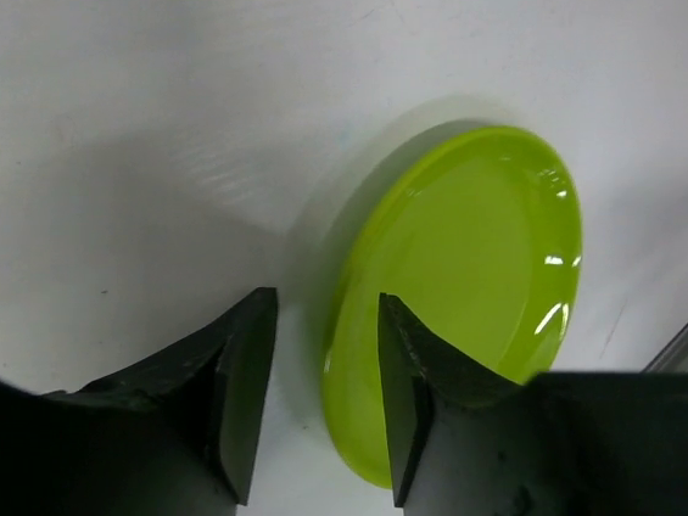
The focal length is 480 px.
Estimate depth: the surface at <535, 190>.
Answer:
Roughly 210 millimetres from the viewpoint.
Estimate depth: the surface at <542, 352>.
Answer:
Roughly 240 millimetres from the viewpoint.
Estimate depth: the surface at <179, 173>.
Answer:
Roughly 126 millimetres from the viewpoint.
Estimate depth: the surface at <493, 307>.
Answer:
Roughly 222 millimetres from the viewpoint.
